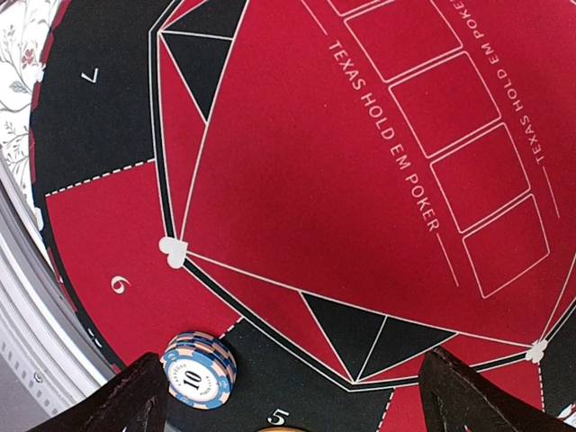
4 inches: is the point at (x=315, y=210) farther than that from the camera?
Yes
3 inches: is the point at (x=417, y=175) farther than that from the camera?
Yes
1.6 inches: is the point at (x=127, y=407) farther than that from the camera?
Yes
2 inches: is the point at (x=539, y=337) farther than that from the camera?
Yes
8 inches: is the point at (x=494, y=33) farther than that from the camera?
No
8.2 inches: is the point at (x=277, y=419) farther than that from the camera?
No
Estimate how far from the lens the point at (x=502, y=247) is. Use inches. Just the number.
4.8
